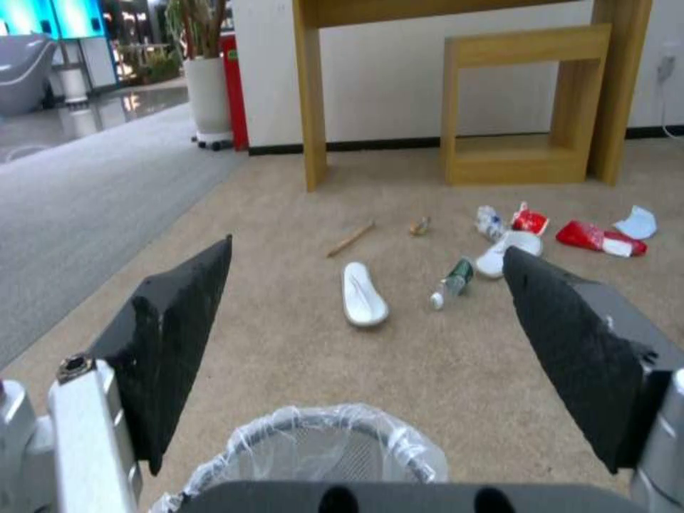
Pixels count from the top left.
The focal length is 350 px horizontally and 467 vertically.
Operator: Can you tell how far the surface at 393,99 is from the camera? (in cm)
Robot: Depth: 207 cm.
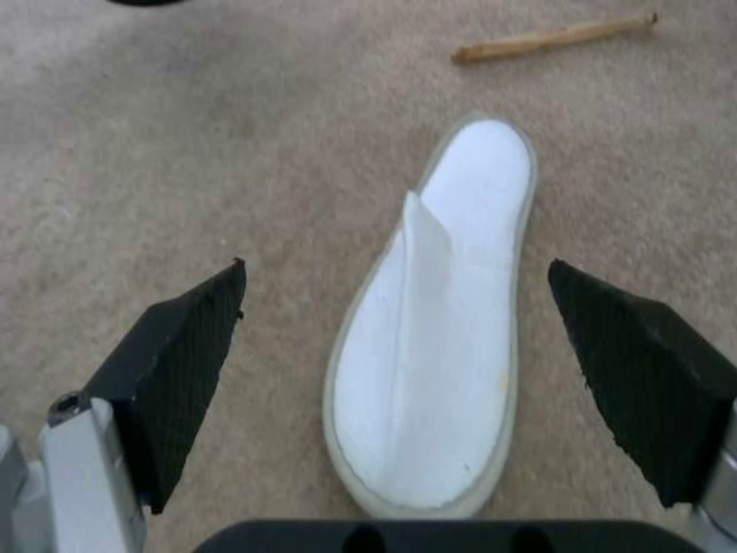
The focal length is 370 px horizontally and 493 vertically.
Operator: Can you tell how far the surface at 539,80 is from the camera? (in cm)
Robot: Depth: 36 cm.
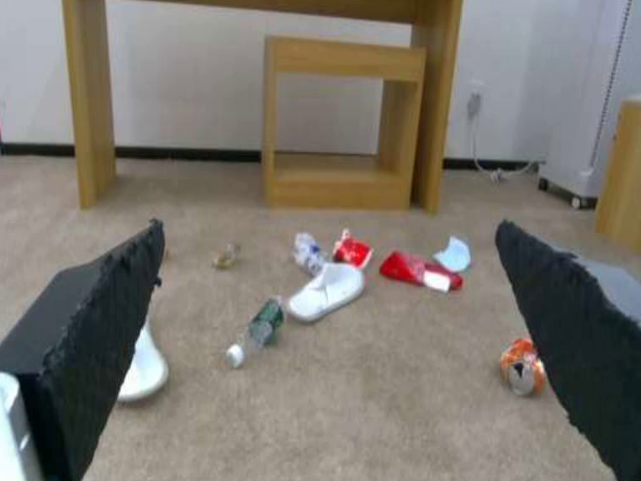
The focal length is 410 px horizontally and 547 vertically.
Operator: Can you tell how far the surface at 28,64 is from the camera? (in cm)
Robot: Depth: 175 cm.
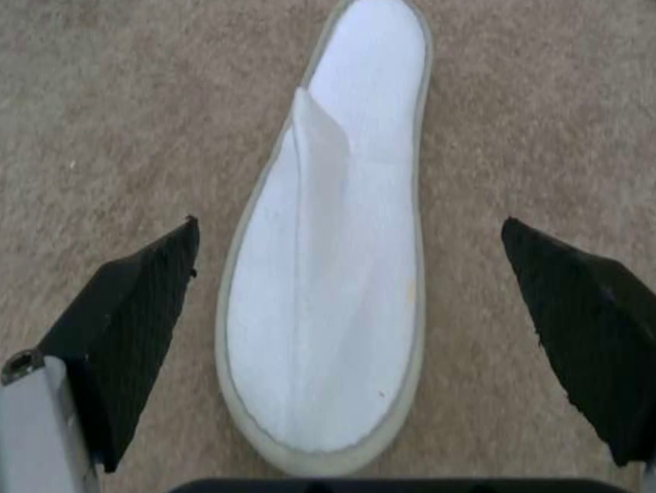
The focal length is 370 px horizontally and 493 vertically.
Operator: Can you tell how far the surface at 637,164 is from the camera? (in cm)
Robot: Depth: 25 cm.
